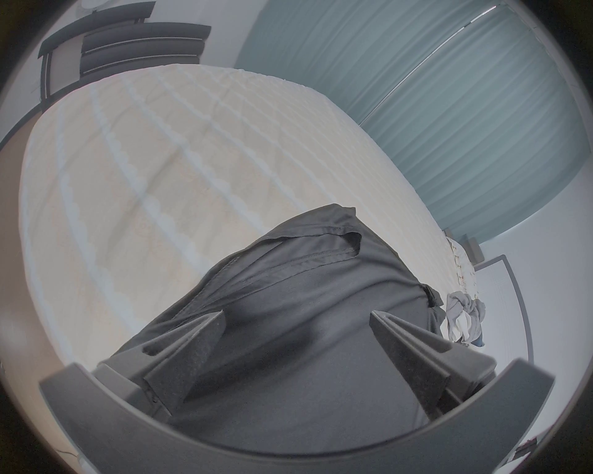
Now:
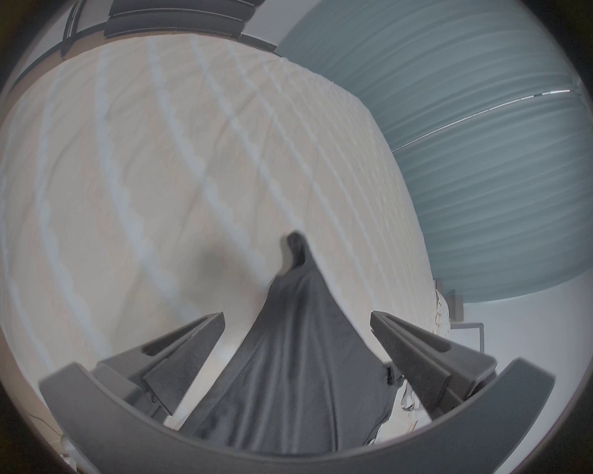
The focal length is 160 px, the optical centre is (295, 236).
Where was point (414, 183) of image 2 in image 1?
[390, 146]
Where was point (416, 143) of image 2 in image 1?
[377, 111]
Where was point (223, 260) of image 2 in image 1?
[229, 151]
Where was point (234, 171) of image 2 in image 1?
[228, 121]
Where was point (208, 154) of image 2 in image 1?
[211, 115]
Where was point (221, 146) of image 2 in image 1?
[217, 112]
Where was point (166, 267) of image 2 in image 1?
[195, 151]
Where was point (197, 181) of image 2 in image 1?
[208, 123]
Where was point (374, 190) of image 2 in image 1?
[340, 140]
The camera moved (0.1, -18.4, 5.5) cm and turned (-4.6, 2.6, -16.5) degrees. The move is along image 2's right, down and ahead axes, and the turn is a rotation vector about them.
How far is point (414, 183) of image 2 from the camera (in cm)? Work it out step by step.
Match in image 1: (390, 146)
Lens distortion: too large to triangulate
Depth by eye ≈ 109.0 cm
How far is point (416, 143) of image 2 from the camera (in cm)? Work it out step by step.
Match in image 1: (377, 111)
Lens distortion: too large to triangulate
Depth by eye ≈ 93.7 cm
